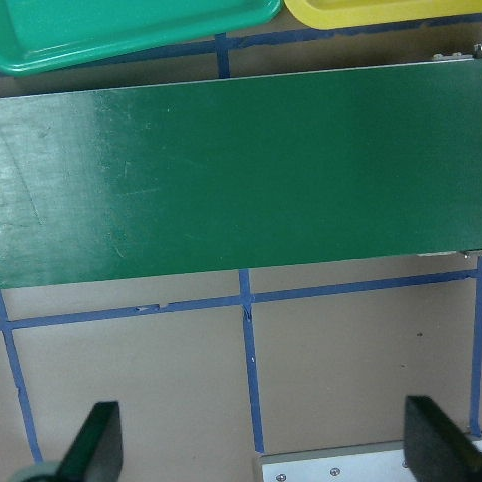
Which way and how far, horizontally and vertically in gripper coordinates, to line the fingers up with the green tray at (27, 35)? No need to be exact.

Left by 18 cm, up by 21 cm.

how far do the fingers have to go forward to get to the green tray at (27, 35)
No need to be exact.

About 26 cm.

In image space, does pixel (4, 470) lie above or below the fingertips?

Below.

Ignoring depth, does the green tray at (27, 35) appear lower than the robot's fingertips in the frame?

No.

